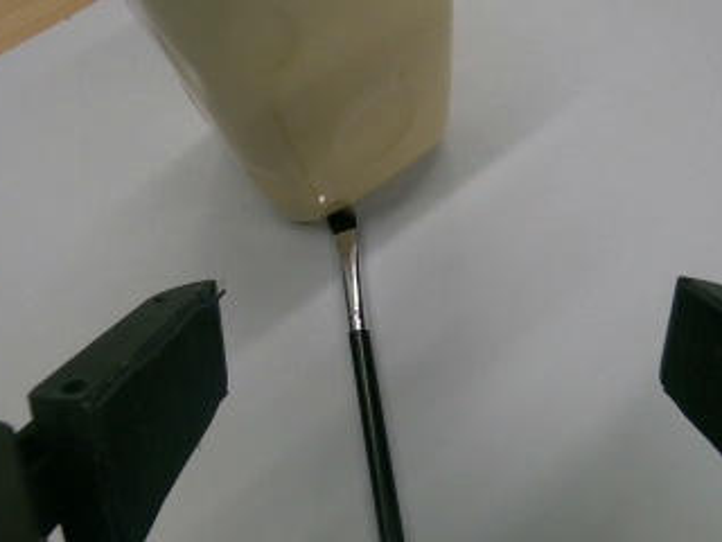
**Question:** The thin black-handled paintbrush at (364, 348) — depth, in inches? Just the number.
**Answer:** 6.8

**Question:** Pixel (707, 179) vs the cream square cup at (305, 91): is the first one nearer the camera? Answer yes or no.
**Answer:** No

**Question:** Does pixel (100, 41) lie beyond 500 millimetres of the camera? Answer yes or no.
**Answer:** No

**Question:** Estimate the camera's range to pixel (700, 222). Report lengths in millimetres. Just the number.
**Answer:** 174

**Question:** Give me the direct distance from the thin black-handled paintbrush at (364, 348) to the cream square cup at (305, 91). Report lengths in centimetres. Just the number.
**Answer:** 8.7

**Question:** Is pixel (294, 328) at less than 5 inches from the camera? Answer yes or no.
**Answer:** No

